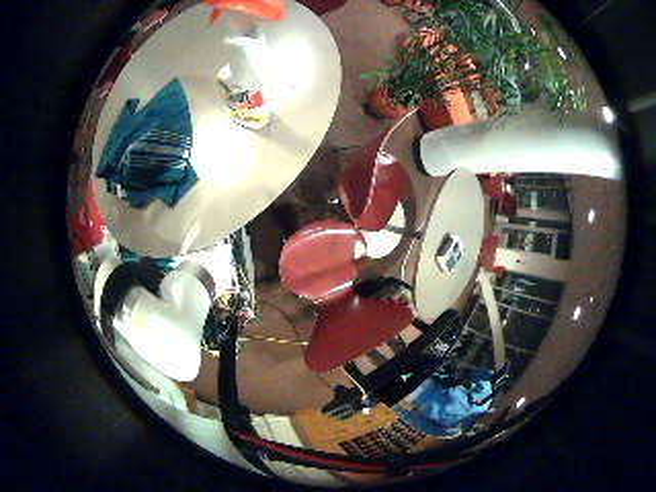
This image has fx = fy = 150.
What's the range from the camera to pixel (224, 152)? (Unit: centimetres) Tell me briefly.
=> Pixel (224, 152) has a depth from the camera of 25.8 cm.
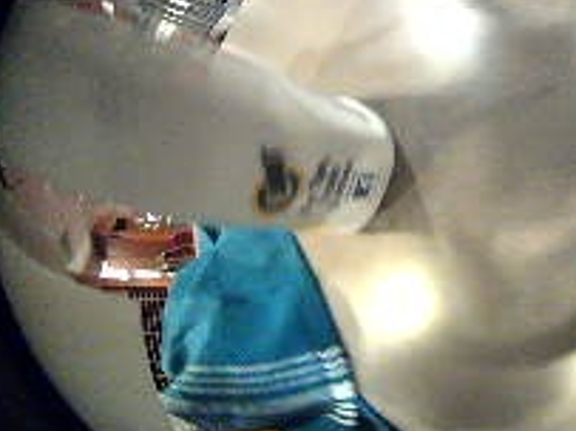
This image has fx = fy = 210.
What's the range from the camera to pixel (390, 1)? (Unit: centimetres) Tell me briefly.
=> Pixel (390, 1) has a depth from the camera of 7.7 cm.
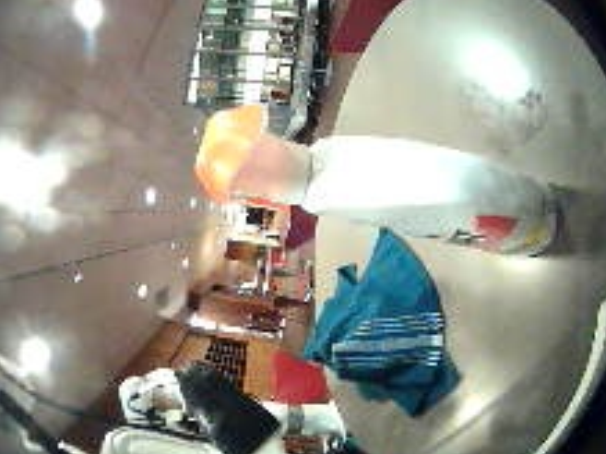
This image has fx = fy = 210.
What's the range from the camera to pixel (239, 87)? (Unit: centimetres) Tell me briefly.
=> Pixel (239, 87) has a depth from the camera of 428.6 cm.
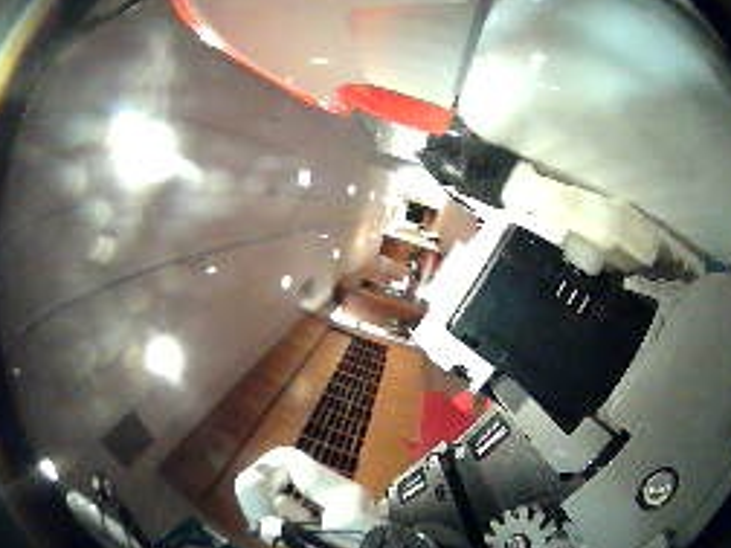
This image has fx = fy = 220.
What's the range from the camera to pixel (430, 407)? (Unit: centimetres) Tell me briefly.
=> Pixel (430, 407) has a depth from the camera of 109.8 cm.
